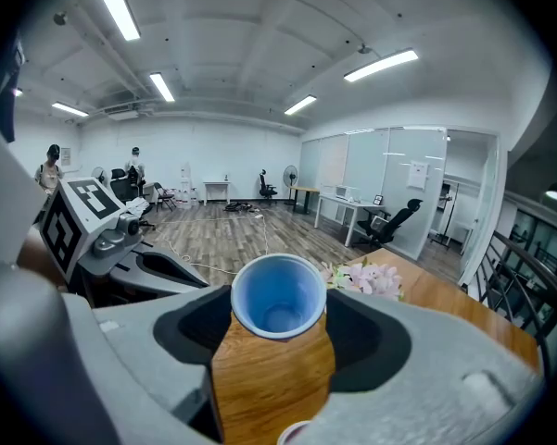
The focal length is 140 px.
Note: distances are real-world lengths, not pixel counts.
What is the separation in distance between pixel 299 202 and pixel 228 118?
3710 millimetres

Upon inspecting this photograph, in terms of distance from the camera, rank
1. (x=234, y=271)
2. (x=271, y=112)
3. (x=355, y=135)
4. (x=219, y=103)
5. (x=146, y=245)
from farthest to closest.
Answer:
(x=271, y=112) > (x=219, y=103) > (x=355, y=135) > (x=234, y=271) > (x=146, y=245)

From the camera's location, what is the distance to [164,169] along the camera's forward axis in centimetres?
346.3

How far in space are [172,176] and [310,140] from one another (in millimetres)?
4733

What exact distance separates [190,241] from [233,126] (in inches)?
154.43

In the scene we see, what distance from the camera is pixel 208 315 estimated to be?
0.204 feet

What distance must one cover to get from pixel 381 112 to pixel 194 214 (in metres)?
5.08

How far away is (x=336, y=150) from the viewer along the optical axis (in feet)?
11.49

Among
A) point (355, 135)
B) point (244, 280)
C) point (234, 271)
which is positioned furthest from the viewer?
point (355, 135)

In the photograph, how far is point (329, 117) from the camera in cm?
349.3

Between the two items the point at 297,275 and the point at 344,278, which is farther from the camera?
the point at 344,278

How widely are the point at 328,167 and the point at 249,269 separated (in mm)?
4356

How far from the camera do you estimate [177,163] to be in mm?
3581

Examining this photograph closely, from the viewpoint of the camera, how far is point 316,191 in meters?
3.87

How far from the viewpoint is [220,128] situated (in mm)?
3769

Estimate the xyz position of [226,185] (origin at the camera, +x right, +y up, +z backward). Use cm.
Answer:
(-175.4, 125.3, -447.0)

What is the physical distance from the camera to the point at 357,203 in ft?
7.60

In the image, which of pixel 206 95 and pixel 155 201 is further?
pixel 155 201

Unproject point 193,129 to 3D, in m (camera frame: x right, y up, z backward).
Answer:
(-2.657, 2.889, -3.467)

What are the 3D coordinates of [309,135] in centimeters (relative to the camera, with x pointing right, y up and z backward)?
(110.2, 310.8, -445.9)

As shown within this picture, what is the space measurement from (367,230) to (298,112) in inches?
170.88

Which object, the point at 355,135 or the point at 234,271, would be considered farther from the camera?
the point at 355,135

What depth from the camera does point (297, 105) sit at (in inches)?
116.36
